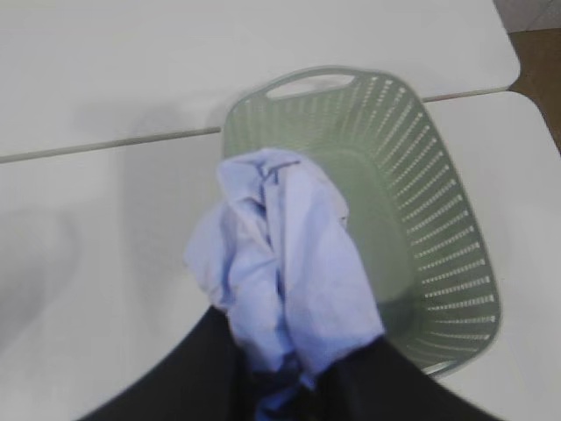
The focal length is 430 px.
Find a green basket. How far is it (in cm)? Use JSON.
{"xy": [438, 228], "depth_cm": 31.8}
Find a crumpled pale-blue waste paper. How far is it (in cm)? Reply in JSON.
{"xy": [280, 254], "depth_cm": 9.8}
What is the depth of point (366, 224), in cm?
36.6
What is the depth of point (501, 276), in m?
0.36
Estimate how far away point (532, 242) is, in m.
0.37
